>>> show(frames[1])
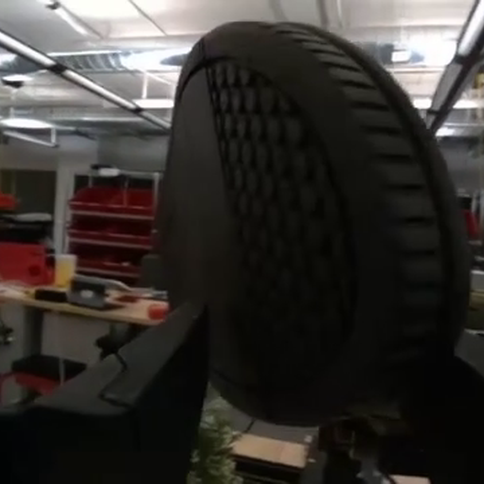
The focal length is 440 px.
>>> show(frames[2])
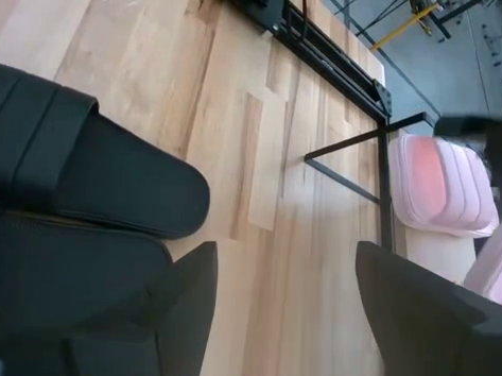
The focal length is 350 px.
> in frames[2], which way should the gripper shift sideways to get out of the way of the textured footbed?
right
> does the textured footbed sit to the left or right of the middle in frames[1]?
right
